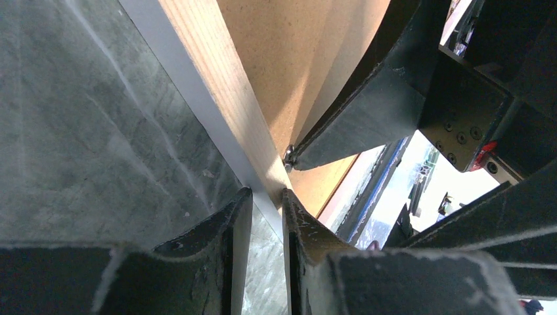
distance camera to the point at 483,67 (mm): 123
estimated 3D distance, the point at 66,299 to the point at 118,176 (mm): 70
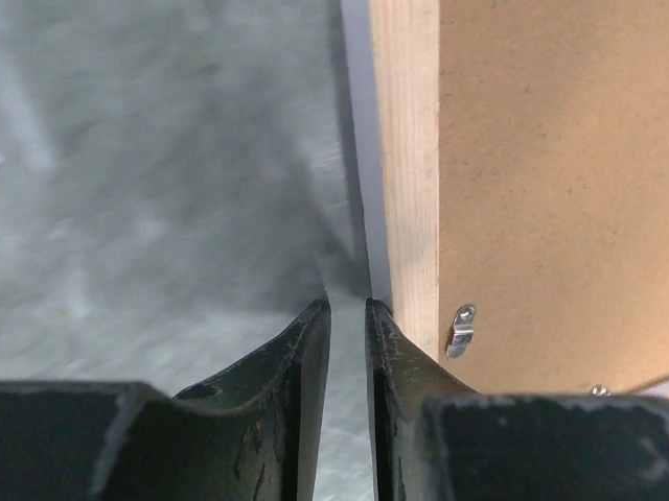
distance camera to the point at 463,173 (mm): 133
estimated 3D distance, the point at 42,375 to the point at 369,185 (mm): 111
